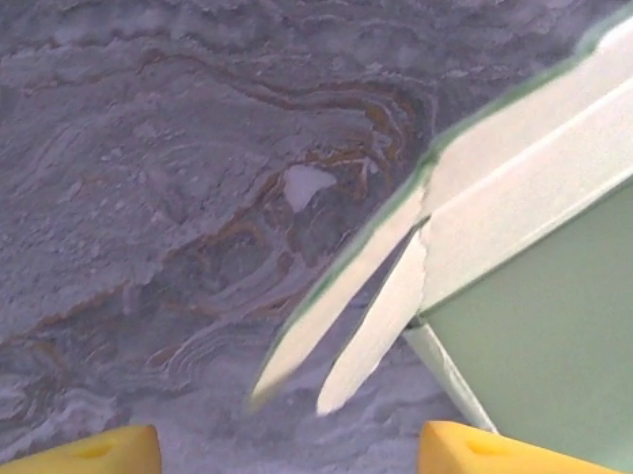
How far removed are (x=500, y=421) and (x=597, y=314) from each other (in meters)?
0.055

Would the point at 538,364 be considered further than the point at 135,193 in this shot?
No

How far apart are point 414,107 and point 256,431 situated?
149mm

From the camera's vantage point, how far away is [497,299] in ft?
0.703

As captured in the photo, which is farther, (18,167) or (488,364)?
(18,167)

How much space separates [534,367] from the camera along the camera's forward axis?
0.691 ft

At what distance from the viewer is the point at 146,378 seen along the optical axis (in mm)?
222

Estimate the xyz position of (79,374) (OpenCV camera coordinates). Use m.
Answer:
(-0.104, 0.060, 0.224)

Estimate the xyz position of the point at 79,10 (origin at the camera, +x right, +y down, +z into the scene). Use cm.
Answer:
(-11.1, -10.6, 24.3)

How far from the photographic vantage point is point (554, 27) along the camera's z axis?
0.224 m

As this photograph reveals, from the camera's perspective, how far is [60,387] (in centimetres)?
22.4

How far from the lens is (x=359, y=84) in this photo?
22.8 cm

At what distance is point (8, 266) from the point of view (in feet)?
0.762

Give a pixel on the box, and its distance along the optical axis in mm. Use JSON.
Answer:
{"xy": [577, 280], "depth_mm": 213}

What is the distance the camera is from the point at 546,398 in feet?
0.685

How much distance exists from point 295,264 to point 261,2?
11.7 cm

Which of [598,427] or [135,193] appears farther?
[135,193]

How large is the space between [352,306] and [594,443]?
104mm
